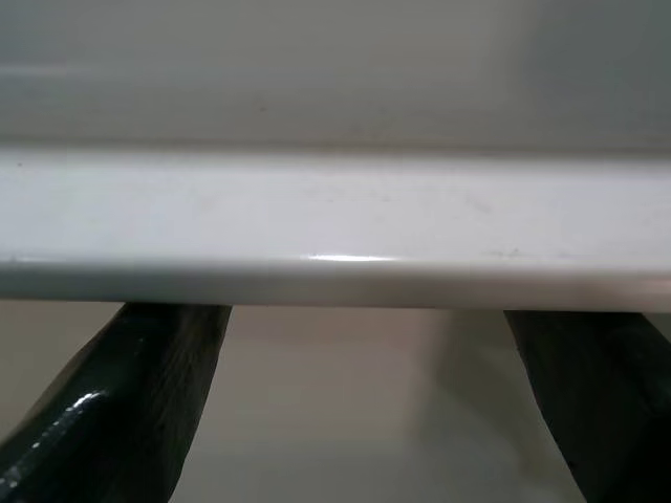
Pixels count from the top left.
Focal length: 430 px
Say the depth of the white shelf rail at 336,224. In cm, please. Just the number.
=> 6.5
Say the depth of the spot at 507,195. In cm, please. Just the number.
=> 6.6
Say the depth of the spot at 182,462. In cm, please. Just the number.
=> 7.5
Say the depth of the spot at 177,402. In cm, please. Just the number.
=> 7.0
